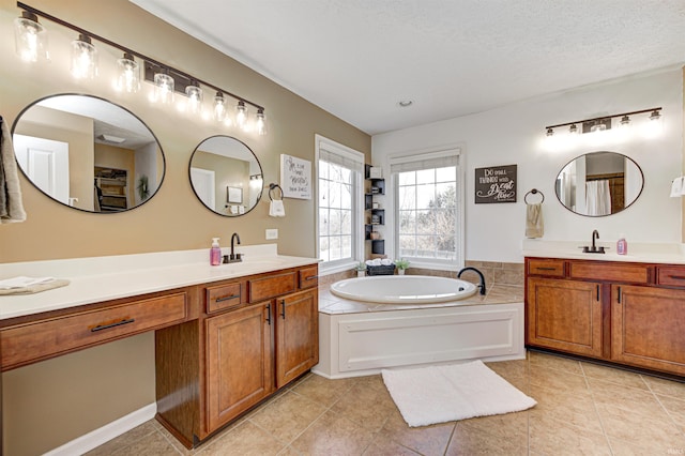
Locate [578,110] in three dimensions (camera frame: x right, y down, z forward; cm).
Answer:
(234, -116, 280)

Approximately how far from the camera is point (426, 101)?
3008 mm

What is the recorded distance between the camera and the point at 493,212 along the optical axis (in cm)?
324

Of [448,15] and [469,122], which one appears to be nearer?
[448,15]

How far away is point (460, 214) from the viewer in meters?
3.44

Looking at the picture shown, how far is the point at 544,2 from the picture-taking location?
1.68 meters

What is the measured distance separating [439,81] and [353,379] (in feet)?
8.83

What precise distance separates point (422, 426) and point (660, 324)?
2049mm

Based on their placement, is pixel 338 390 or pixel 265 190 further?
pixel 265 190

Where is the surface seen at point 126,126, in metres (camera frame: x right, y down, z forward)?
(-1.26, -0.59, 1.64)

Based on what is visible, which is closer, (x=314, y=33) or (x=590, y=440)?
(x=590, y=440)

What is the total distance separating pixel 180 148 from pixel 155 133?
0.16m

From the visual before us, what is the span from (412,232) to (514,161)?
144cm

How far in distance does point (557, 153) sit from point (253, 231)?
311 cm

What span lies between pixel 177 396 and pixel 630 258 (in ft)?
11.0

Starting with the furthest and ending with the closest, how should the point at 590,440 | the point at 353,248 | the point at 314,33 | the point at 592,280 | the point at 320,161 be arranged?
the point at 353,248 → the point at 320,161 → the point at 592,280 → the point at 314,33 → the point at 590,440

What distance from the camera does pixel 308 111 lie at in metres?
2.96

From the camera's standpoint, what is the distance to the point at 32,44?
1299 mm

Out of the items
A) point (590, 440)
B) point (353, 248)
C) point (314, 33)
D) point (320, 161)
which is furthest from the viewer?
point (353, 248)

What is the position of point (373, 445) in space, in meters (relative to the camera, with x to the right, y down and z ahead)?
(0.17, 1.18, 1.53)

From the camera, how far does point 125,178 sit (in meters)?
1.63

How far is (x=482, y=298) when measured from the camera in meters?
2.61

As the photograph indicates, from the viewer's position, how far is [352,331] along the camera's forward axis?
2229mm
